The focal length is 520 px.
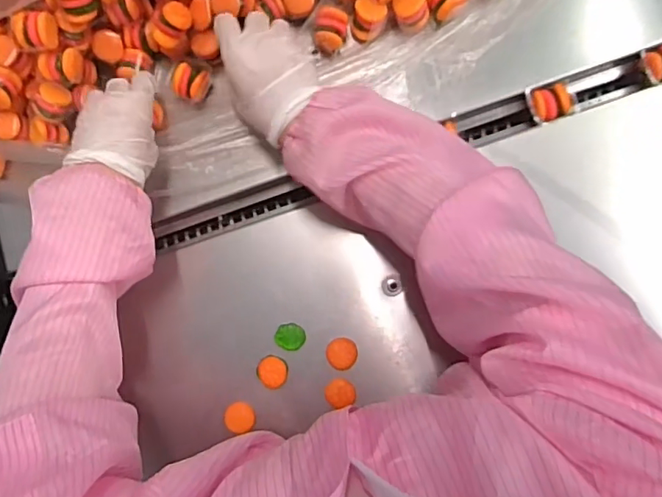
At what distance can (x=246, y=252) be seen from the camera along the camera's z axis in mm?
501

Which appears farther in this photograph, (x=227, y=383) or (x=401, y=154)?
(x=227, y=383)

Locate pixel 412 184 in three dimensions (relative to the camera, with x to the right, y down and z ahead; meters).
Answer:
(0.059, -0.047, 0.392)

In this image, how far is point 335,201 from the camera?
0.430m

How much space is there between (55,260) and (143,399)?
0.619ft

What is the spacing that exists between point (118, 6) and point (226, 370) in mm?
355

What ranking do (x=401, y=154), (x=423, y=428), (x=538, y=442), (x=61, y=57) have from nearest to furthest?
(x=538, y=442) < (x=423, y=428) < (x=401, y=154) < (x=61, y=57)

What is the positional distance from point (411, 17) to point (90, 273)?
0.356m

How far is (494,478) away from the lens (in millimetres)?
256

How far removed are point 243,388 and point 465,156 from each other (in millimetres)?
294

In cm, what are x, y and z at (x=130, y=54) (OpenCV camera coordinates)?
(-19.2, -18.5, 49.2)

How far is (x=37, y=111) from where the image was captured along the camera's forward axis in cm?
47.6

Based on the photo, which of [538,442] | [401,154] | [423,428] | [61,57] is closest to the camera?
[538,442]

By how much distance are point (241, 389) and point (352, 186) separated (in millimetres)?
228

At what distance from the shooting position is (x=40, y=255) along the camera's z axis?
14.55 inches

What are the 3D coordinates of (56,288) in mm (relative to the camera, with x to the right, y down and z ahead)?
(-205, 29, 371)

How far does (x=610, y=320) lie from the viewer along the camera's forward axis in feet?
0.986

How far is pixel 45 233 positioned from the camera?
1.217 ft

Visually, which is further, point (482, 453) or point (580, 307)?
point (580, 307)

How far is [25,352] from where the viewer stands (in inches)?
13.61

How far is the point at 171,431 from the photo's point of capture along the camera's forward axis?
1.603ft

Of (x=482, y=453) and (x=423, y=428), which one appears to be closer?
(x=482, y=453)

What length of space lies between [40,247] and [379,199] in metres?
0.257
